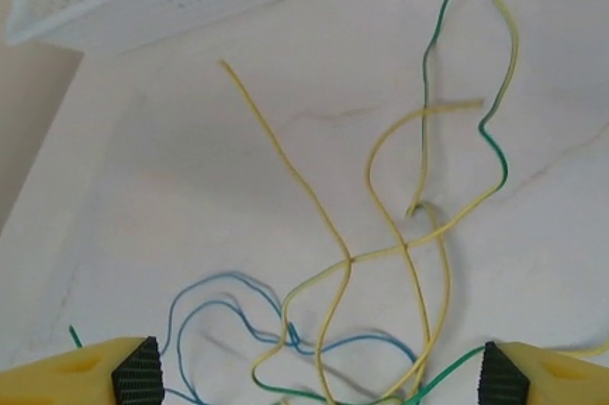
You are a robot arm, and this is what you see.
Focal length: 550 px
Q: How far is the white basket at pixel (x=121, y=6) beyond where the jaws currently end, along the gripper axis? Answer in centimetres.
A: Estimated 40.5 cm.
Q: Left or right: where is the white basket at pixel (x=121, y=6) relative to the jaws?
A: From what I can see, left.
